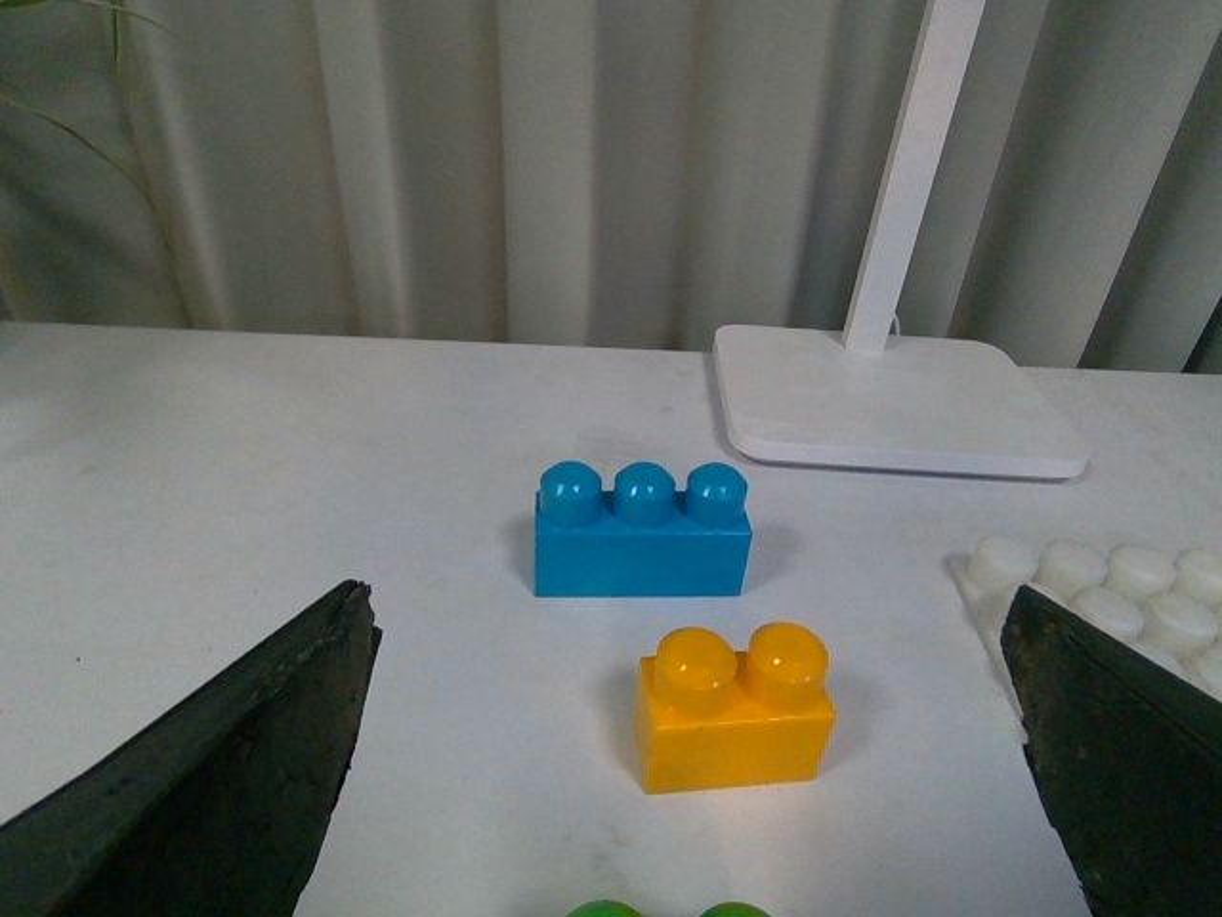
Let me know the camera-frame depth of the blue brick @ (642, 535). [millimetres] Looks like 334 mm.
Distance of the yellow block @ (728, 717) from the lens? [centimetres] About 25.3 cm.
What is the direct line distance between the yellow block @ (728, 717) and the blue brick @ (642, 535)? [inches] About 3.9 in apart.
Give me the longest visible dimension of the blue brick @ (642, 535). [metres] Around 0.095 m long.
